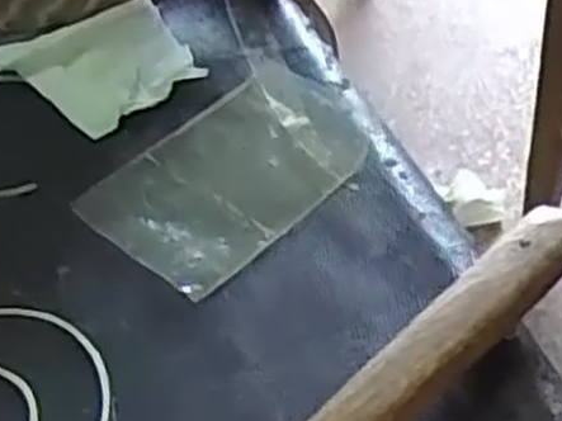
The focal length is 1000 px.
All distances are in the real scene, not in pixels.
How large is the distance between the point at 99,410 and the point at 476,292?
0.130 metres

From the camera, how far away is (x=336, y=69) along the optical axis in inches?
17.52

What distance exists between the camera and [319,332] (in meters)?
0.339

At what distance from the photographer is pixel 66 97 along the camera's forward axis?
43.0cm

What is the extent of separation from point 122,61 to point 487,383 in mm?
214

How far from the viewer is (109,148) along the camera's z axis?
1.352 ft

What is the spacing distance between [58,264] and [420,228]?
0.135 m

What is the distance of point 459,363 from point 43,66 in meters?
0.233

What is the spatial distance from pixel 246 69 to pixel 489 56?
1251mm

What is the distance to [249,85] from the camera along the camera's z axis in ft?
1.428

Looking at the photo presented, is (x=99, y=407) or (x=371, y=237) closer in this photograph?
(x=99, y=407)

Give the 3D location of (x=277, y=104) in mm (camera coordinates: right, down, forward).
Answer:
(-2, -44, 426)

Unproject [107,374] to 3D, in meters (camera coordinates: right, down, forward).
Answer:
(-0.060, 0.056, 0.341)

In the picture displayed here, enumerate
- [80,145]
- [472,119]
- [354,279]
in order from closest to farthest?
[354,279], [80,145], [472,119]

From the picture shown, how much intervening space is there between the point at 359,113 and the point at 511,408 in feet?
0.491

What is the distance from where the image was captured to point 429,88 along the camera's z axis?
157.7 cm

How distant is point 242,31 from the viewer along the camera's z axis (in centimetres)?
46.2

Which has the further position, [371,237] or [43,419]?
[371,237]

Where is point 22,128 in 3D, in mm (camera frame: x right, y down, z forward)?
(-108, -34, 422)

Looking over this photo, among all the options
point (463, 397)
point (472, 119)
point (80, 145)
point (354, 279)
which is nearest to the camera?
point (463, 397)

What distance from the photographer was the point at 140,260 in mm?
372

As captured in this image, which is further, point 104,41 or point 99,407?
point 104,41

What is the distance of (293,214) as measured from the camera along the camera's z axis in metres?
0.386
